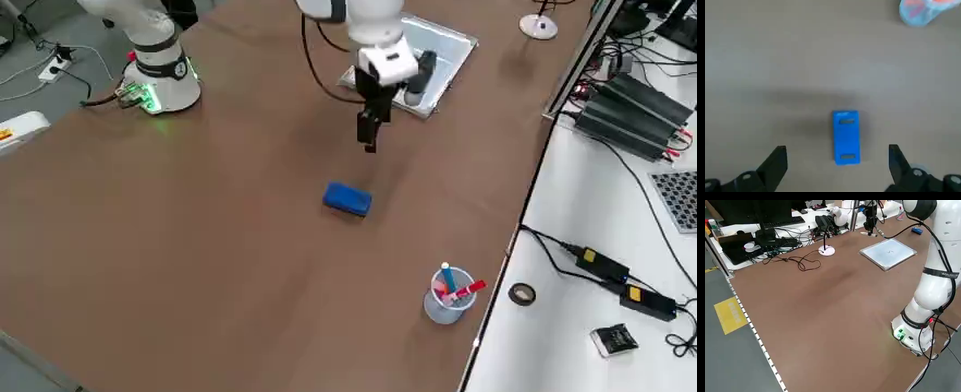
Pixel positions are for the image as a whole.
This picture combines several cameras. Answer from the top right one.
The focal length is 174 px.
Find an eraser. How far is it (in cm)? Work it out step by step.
Pixel: (847, 136)
Edges: (845, 110), (848, 164)
Size in pixels = √((848 - 845)² + (164 - 110)²) = 54 px
Real size ≈ 11.0 cm
Distance = focal length · real size / size in pixels = 174 · 11.0 / 54 = 35.4 cm
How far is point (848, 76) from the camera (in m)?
0.385
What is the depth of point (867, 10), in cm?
38.6
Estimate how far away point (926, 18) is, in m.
0.357
